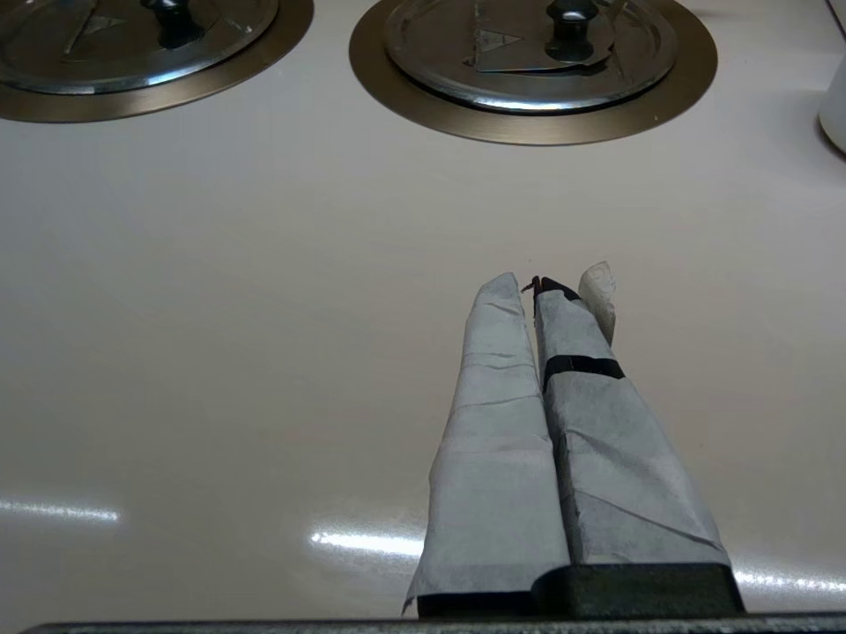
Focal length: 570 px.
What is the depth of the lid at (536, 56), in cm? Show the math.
Actual span ≈ 21.6 cm
Edges: (390, 56), (675, 56)
Apparent span = 675 - 390 = 285 px
Depth = focal length × actual span / apparent span = 570 × 21.6 / 285 = 43.2 cm
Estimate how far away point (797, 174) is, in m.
0.350
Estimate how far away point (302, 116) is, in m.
0.396
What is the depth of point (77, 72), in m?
0.427
